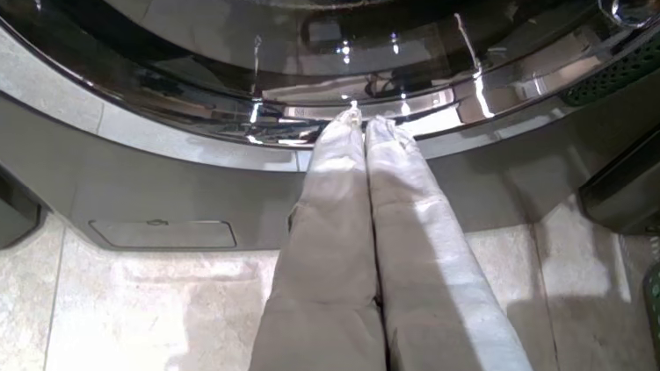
- The spot at <601, 201> is it farther from camera than the spot at <125, 140>? True or false?
- True.
- The spot at <5, 83> is it farther from camera than the spot at <500, 82>? True or false?
- False.
- The spot at <505, 67> is it farther from camera than the spot at <538, 354>? True or false?
- False.
- How far back from the lens is the spot at <189, 70> (cm)? Reply in plain English.
- Somewhere near 40.5 cm.
- How far is the spot at <189, 70> from the spot at <505, 67> (cm)? Reply in plain English.
- Estimated: 23.1 cm.
- What distance is there between the spot at <538, 354> and the spot at <125, 140> (cm)? Reply in plain English.
- 60.0 cm or so.
